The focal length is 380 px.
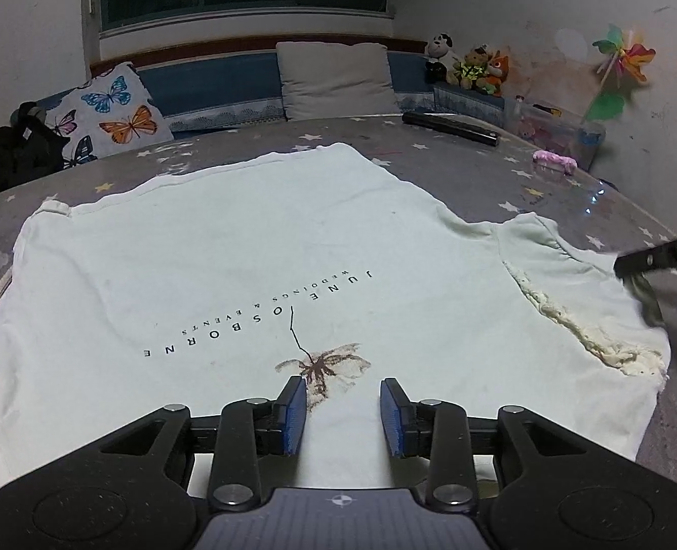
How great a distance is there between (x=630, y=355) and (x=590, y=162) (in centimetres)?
159.8

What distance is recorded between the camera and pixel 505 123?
150.3 centimetres

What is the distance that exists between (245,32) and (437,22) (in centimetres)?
122.9

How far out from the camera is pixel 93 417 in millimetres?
145

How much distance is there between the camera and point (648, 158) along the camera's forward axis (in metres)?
1.085

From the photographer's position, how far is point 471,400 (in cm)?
16.5

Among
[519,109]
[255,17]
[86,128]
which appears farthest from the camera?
[255,17]

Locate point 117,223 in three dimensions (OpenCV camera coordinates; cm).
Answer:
(-19.7, -4.8, 29.3)

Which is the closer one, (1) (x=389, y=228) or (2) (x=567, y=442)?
(2) (x=567, y=442)

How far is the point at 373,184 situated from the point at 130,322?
24.7cm

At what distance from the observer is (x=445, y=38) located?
6.126 feet

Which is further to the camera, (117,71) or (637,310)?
(117,71)

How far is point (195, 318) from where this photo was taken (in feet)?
0.684

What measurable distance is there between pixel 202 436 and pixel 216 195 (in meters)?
0.280

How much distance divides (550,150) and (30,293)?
1639mm

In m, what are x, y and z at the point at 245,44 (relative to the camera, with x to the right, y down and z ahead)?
(-0.524, -1.303, 1.785)

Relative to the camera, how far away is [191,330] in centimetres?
20.1

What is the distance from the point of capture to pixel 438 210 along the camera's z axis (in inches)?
12.03

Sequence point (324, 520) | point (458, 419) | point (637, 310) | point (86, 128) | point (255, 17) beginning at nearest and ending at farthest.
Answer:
1. point (324, 520)
2. point (458, 419)
3. point (637, 310)
4. point (86, 128)
5. point (255, 17)

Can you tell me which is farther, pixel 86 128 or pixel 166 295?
pixel 86 128

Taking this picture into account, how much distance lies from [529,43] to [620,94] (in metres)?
0.631

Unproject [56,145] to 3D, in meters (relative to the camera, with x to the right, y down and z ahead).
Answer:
(-1.075, -0.511, 1.079)

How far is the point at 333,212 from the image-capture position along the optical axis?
310mm
